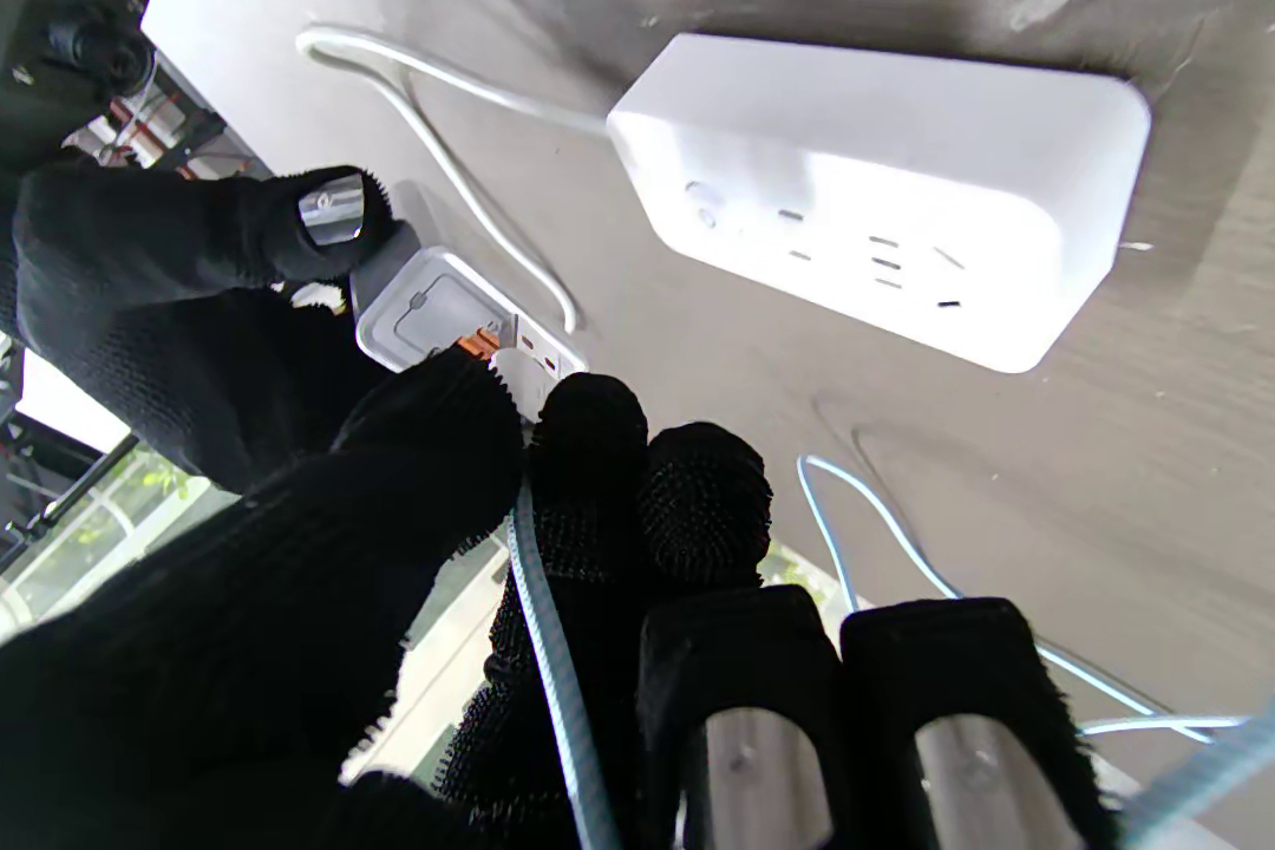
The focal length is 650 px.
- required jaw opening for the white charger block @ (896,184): 5.3 cm
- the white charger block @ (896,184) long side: 11.2 cm
